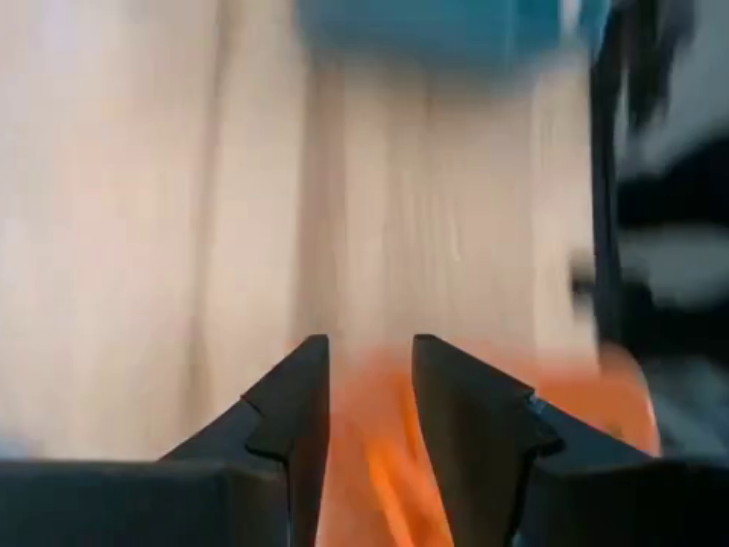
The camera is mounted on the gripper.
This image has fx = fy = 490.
### Which is closest to the camera between the spot at pixel <492, 433> and the spot at pixel <638, 316>?
the spot at pixel <492, 433>

### How far does the spot at pixel <257, 157> lie from the point of view of this shot? A rough figure will do.
24cm

### The spot at pixel <492, 433> from the spot at pixel <179, 439>, distance? A rough figure will do.
18cm

